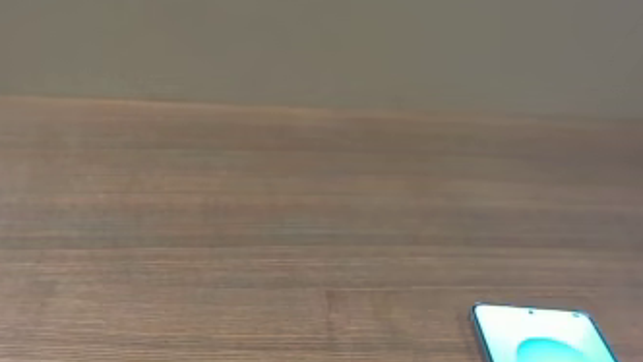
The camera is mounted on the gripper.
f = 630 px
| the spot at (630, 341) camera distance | 0.397 metres |
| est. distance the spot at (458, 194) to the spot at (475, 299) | 0.127 metres |
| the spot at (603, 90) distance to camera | 0.674 metres |
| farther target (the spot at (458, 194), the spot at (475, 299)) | the spot at (458, 194) |
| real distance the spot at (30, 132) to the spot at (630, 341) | 0.471 metres |
